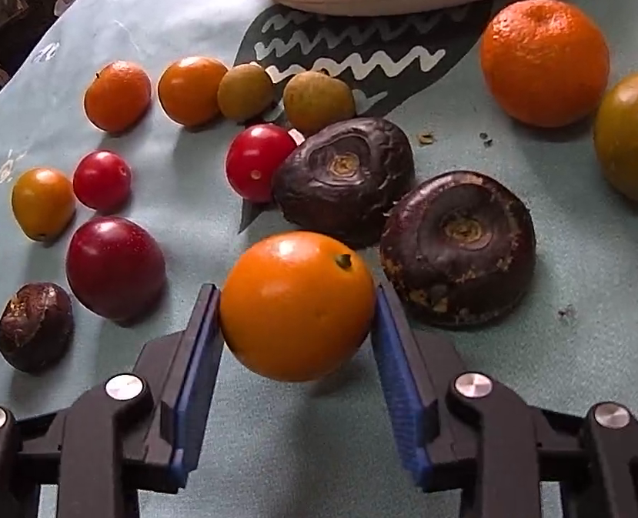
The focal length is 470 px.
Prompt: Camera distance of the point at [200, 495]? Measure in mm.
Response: around 130 millimetres

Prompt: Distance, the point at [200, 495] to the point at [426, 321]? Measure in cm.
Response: around 8.5 centimetres

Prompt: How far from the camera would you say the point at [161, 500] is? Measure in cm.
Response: around 13.2 centimetres

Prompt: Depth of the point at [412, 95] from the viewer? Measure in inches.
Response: around 7.2 inches

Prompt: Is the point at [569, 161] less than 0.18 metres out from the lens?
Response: yes

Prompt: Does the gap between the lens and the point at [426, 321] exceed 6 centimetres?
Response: yes

